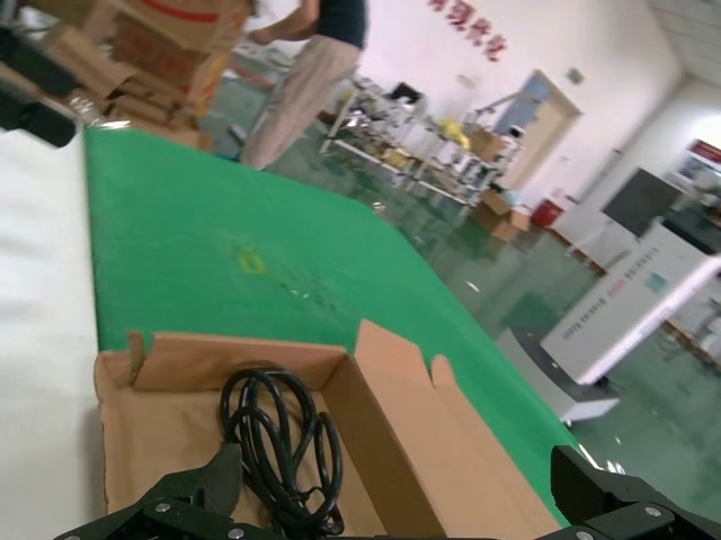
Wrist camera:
Question: What's the range from the camera to point column 7, row 368? Measure in meters. Answer in JSON.
Answer: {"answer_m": 0.29}

Question: Depth ordering question: point column 612, row 110 in front of point column 577, row 399 relative to the camera? Answer in JSON.
Answer: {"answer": false}

Question: Quick one: depth of point column 238, row 104? Measure in meters. Answer in JSON.
Answer: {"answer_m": 3.96}

Question: what is distance of point column 514, row 223 to the camera
Measure in meters. Answer in JSON.
Answer: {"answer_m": 5.41}

Question: Verify: point column 400, row 331 has smaller depth from the camera than point column 89, row 349. Answer in JSON.
Answer: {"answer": false}

Question: Between point column 89, row 349 and point column 577, row 399, how far is it? Measure in meters. Answer in JSON.
Answer: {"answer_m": 2.17}

